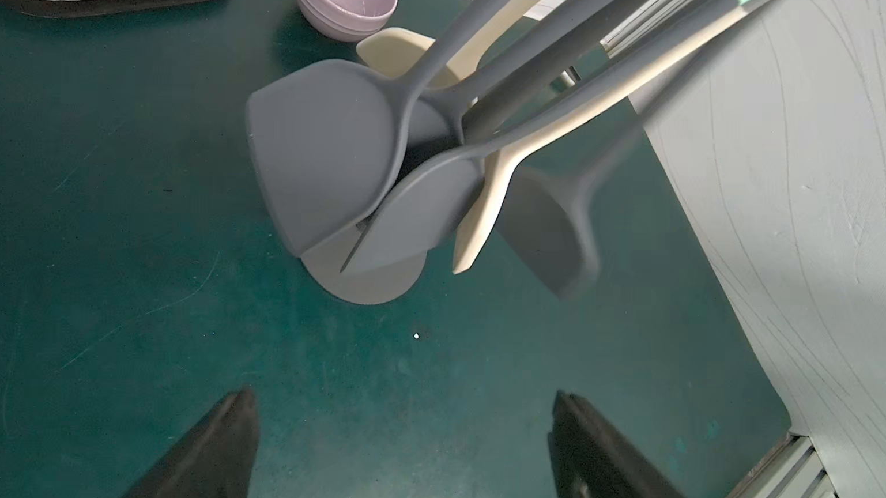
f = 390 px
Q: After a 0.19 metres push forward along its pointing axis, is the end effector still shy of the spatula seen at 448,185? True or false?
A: false
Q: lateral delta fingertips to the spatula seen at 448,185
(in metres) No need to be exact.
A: right: 0.02 metres
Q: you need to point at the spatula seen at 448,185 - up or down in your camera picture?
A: up
